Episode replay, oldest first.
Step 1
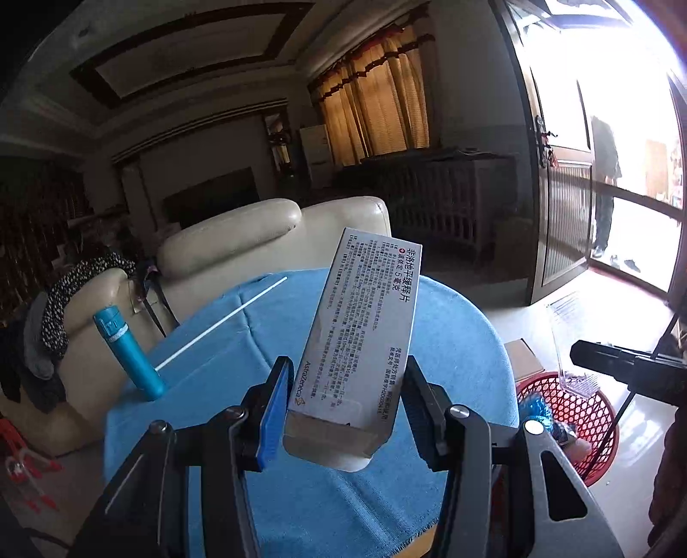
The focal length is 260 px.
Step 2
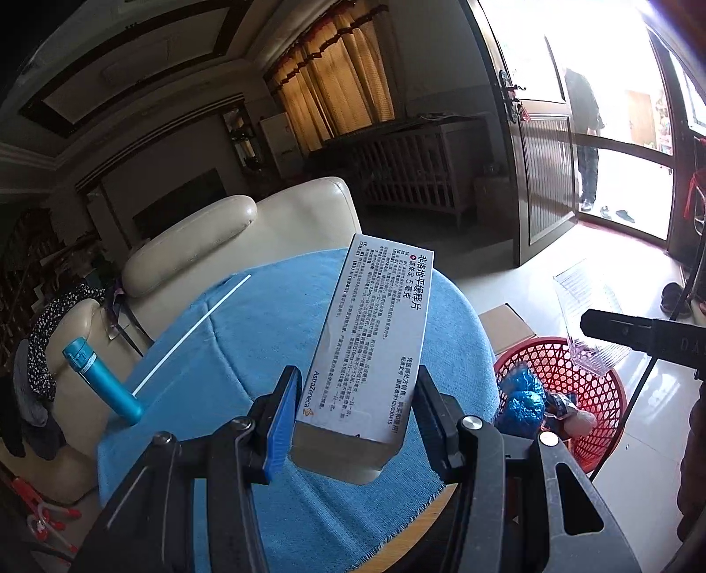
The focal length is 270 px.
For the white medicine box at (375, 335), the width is 0.043 meters.
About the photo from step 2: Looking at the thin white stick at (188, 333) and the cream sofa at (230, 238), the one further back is the cream sofa.
